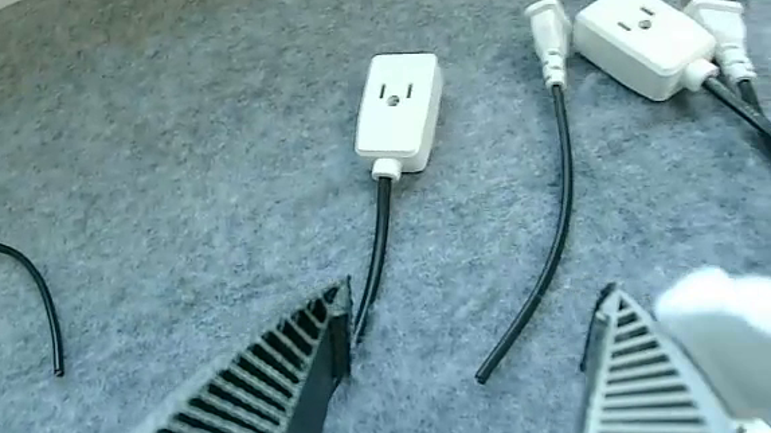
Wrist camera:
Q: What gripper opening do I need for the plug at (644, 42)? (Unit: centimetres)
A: 3.4 cm
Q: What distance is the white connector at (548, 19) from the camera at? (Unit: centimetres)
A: 25.5 cm
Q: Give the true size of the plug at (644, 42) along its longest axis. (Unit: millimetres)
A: 55 mm
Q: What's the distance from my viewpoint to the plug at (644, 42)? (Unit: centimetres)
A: 23.5 cm
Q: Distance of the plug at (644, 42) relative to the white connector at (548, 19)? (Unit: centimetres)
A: 4.0 cm
